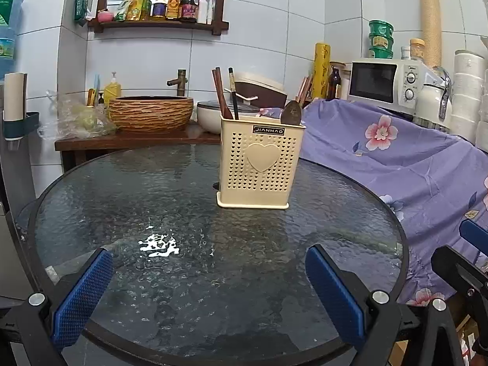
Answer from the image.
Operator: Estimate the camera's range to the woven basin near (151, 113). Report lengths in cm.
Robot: 89.8 cm.
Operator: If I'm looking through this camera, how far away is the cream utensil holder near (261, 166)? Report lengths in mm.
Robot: 401 mm.
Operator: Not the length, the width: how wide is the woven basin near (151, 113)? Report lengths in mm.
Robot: 147 mm.
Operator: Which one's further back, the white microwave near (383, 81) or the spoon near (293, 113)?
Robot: The white microwave.
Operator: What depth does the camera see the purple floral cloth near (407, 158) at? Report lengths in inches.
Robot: 25.2 in.
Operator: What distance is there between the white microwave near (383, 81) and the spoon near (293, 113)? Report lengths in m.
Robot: 0.862 m.
